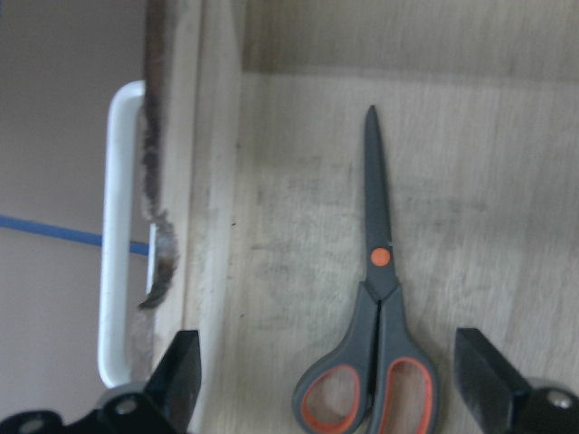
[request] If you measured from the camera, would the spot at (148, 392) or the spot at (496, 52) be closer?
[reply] spot at (148, 392)
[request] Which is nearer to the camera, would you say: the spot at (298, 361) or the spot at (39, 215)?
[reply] spot at (298, 361)
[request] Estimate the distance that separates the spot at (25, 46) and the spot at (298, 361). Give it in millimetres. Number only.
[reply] 330
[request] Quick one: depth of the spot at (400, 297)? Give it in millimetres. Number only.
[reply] 217
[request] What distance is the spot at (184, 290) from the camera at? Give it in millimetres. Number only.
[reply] 207
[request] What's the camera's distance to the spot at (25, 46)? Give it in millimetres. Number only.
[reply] 340
